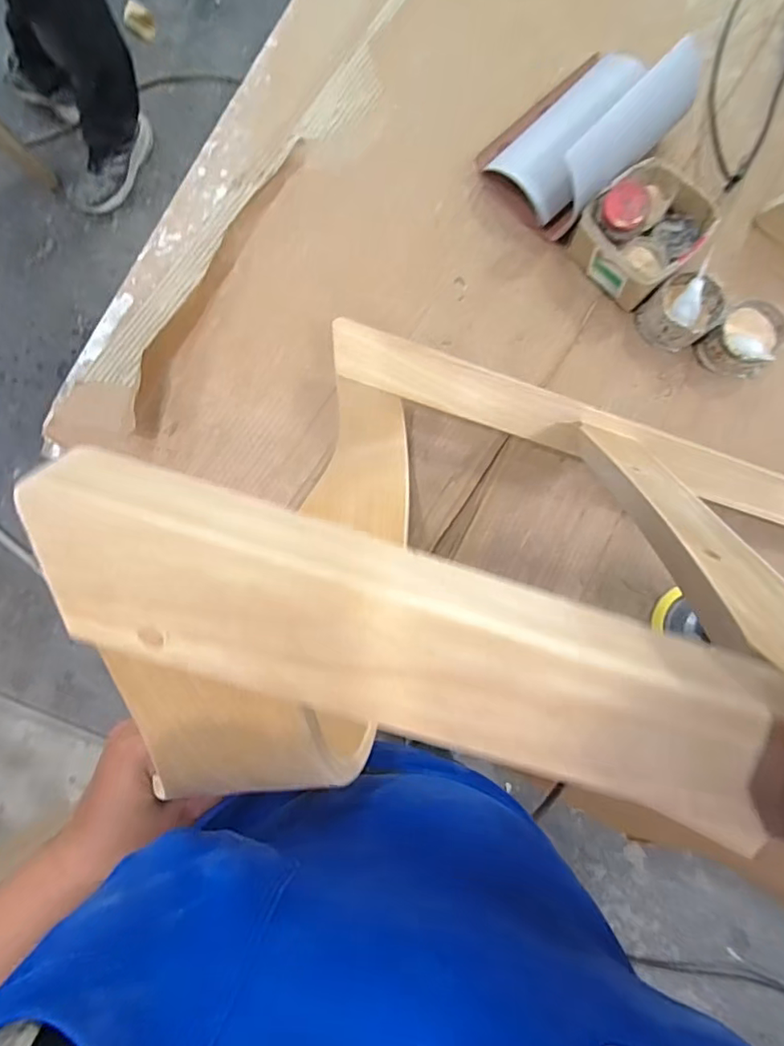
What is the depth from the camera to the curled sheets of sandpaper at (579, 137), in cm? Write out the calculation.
Edge pixels: (523, 201), (693, 37)
Real size across the line of sight: about 29.9 cm
Size in the image = sqrt((693 - 523)^2 + (201 - 37)^2) = 236 px
Focal length: about 530 px
Distance from the camera = focal length * real size / size in the image = 530 * 29.9 / 236 = 67.1 cm
